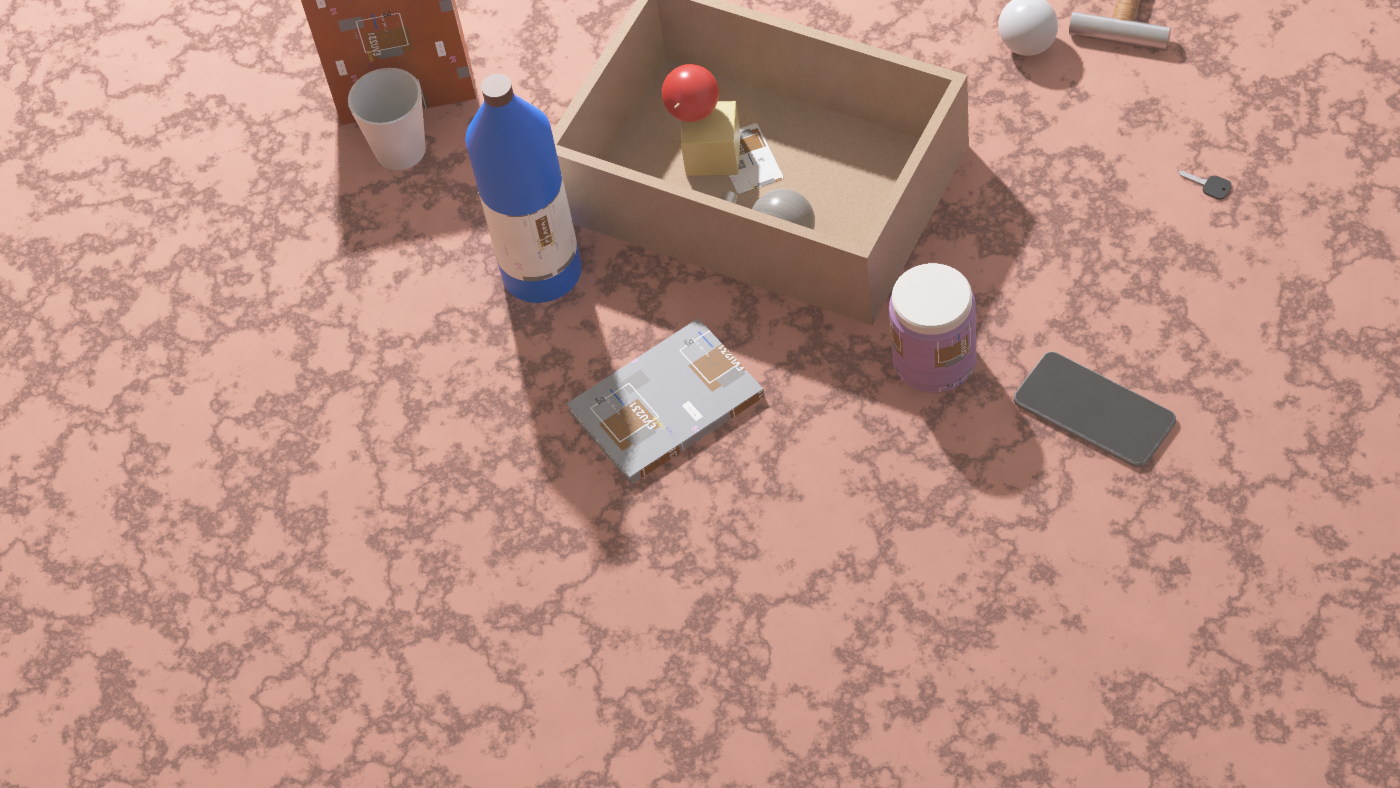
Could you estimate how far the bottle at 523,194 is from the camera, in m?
~2.77m
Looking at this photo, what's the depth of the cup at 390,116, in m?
~3.06m
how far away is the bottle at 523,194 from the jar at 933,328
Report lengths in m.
~0.44m
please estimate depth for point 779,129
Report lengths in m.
~3.02m
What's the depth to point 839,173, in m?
~2.98m
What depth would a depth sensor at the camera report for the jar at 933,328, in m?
~2.72m
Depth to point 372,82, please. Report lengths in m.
~3.01m
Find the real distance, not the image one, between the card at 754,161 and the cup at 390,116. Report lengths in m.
~0.42m
